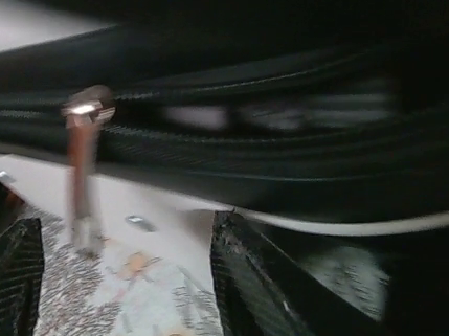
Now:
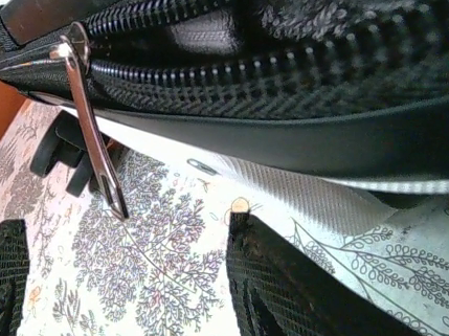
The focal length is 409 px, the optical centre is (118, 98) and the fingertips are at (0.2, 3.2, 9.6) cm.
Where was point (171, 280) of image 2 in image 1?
[62, 334]
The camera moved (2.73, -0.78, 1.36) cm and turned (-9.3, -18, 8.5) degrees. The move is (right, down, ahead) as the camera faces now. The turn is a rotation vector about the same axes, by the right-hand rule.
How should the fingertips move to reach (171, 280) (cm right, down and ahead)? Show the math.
In image 1: (62, 334)
Lens distortion: small
Corrected for the turn = (62, 334) rotated by (9.3, 18, -8.5) degrees = (220, 252)
Parallax in x = 220 - 171 = 49 px
Pixels from centre = 220 - 118 = 102 px
Depth = (focal length * move right - pixels from centre * move ahead) / parallax = (409 * 2.73 - 102 * 1.36) / 49 = (1116.57 - 138.72) / 49 = 977.85 / 49 = 20.0 cm
Right of the camera = (x - centre x) * depth / focal length = (171 - 118) * 20.0 / 409 = 2.6 cm
Down from the camera = (y - centre y) * depth / focal length = (280 - 98) * 20.0 / 409 = 8.9 cm
Offset = (right, down, depth) - fingertips = (2.6, 8.9, 20.0) - (0.2, 3.2, 9.6) = (2.4, 5.7, 10.4) cm
Between the fingers? no
